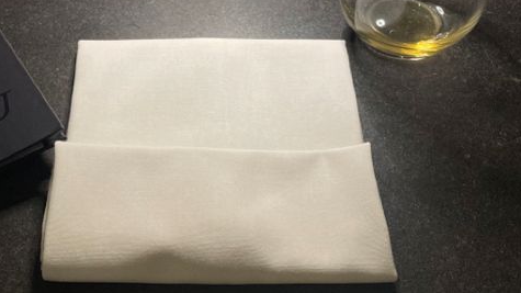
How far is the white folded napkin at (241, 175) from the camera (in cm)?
49.5
